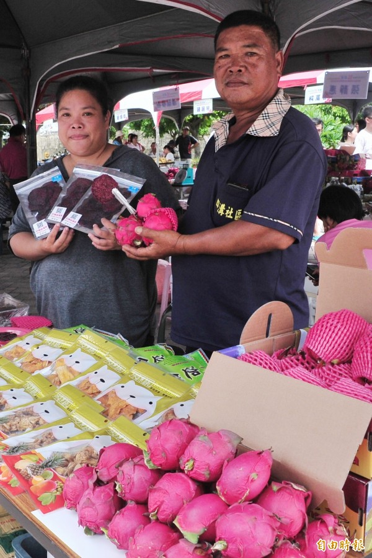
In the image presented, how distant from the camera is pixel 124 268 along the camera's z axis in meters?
2.16

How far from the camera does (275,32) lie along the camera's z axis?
5.84ft

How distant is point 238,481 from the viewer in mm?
792

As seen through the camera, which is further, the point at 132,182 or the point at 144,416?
the point at 132,182

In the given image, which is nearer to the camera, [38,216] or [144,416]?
[144,416]

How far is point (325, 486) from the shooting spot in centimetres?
81

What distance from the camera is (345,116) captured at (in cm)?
2262

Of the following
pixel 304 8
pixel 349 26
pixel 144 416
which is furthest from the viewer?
pixel 349 26

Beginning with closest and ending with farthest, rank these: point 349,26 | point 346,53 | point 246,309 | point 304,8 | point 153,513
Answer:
point 153,513, point 246,309, point 304,8, point 349,26, point 346,53

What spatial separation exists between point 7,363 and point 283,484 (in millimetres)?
1161

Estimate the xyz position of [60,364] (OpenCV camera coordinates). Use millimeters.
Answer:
(-388, 265, 1615)

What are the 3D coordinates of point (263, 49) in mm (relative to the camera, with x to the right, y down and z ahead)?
(260, -764, 1743)

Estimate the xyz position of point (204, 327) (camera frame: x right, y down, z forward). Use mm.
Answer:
(70, 180, 1935)

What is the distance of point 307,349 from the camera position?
1.19 meters

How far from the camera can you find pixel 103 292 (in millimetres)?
2135

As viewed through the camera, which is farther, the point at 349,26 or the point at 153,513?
the point at 349,26

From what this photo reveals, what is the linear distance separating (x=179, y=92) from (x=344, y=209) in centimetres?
807

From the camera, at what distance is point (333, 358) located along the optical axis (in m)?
1.15

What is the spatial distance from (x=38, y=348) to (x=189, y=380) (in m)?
0.58

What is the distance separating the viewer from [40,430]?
1304 millimetres

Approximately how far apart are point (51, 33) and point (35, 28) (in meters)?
0.18

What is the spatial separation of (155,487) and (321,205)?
3.19 meters

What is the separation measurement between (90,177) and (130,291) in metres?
0.50
